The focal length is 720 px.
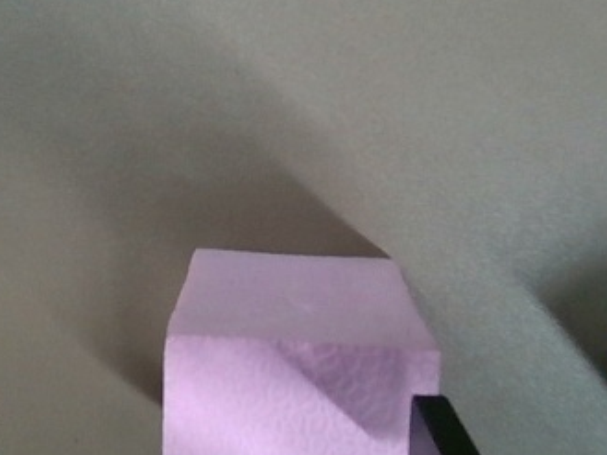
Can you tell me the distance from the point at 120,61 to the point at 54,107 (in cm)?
2.4

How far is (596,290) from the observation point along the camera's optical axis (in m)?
0.223

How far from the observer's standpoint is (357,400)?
6.18 inches

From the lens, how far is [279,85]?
0.204m

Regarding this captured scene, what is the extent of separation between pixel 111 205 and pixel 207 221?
0.029 meters

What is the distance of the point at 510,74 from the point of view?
0.205 m

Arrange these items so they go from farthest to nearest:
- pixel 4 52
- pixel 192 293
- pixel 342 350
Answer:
pixel 4 52 → pixel 192 293 → pixel 342 350

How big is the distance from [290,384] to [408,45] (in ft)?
0.336

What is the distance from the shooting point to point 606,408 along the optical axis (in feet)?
0.764

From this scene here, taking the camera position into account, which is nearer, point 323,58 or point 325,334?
point 325,334

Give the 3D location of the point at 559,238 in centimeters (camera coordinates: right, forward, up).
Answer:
(7.5, 21.8, -0.3)

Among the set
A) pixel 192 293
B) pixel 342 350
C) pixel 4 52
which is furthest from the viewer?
pixel 4 52

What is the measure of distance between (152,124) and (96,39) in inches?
1.15

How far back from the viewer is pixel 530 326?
0.739 ft

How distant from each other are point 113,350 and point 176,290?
0.029 meters

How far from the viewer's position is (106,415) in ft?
0.753

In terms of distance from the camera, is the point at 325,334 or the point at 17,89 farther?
the point at 17,89

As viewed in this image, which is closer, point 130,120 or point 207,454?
point 207,454

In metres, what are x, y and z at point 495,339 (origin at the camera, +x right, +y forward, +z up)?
(0.058, 0.226, -0.033)

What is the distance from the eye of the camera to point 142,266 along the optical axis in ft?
0.711

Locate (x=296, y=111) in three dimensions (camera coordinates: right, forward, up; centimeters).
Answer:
(-0.2, 20.6, 3.4)

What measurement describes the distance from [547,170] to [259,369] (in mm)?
109

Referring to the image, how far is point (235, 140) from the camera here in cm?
20.8
